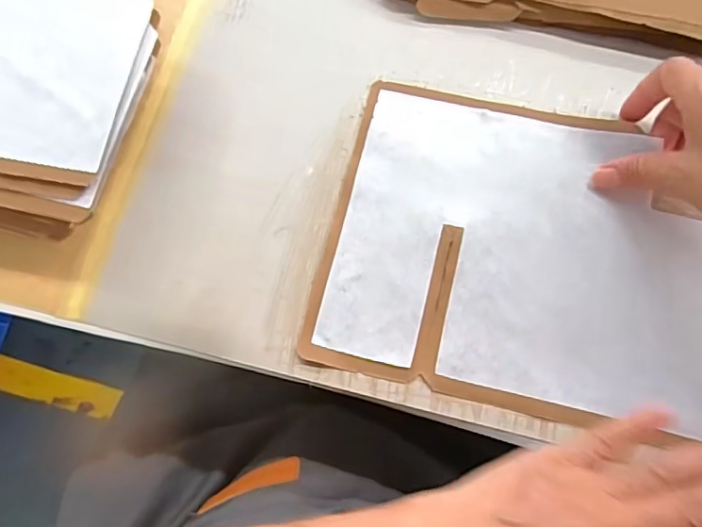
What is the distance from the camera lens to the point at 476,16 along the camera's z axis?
0.368 meters

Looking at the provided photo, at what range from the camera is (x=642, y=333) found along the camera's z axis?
12.55 inches

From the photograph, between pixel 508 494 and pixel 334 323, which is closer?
pixel 508 494

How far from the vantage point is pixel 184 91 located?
0.371 m

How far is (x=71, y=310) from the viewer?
1.116 ft

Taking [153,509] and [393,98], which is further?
[153,509]

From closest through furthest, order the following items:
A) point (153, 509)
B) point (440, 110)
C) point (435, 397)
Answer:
point (435, 397) < point (440, 110) < point (153, 509)

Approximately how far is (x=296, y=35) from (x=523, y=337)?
0.258 m

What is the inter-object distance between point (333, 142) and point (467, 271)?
0.123 metres

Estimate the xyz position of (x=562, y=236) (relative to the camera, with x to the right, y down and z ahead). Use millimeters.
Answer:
(134, -18, 335)

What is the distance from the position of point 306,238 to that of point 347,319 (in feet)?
0.189

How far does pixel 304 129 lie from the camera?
36.2 cm

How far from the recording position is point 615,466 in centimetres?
26.5

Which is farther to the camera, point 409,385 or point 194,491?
point 194,491

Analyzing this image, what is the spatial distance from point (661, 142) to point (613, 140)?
28 millimetres

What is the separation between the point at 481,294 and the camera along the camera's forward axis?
32.8 cm

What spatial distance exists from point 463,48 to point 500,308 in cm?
18.4

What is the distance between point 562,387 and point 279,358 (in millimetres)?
166

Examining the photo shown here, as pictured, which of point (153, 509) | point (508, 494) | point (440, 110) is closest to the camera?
point (508, 494)

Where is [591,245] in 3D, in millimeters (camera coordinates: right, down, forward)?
(152, -12, 333)

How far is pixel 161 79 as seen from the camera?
374mm

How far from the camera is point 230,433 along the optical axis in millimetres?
418

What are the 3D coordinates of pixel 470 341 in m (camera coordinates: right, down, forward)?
(0.072, 0.046, 0.322)
